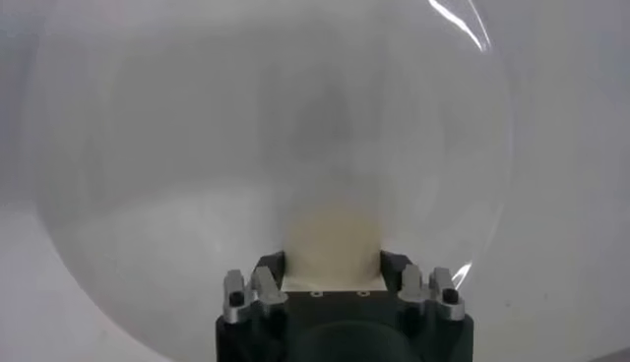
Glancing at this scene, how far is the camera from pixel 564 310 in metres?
0.305

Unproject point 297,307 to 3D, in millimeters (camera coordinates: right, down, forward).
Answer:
(-9, 57, 152)

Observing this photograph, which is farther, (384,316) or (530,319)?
(530,319)

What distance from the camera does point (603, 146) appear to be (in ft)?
0.960

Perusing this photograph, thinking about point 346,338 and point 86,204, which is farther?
point 86,204

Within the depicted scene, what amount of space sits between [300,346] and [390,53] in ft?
0.658

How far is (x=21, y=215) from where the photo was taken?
0.201 m

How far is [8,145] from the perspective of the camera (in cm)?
19.6

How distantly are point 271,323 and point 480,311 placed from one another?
0.720 ft

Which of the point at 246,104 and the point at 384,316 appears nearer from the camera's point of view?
the point at 384,316

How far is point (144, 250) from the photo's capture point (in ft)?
0.691

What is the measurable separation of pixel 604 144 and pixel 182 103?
1.179 feet

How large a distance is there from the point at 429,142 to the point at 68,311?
0.278 meters

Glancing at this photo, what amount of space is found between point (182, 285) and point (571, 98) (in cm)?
34.9

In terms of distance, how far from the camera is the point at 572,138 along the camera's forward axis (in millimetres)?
284

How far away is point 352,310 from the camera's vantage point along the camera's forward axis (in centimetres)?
15.0

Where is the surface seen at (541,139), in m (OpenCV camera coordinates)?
(0.194, -0.041, 0.277)

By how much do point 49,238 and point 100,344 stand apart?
80 millimetres

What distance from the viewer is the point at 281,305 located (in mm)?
148

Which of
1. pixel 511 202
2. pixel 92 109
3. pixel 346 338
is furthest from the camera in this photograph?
pixel 511 202

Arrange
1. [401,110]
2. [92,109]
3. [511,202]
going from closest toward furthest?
[92,109] → [401,110] → [511,202]

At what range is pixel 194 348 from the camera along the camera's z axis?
0.226 metres

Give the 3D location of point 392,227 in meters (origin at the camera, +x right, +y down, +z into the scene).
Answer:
(0.058, 0.032, 0.251)
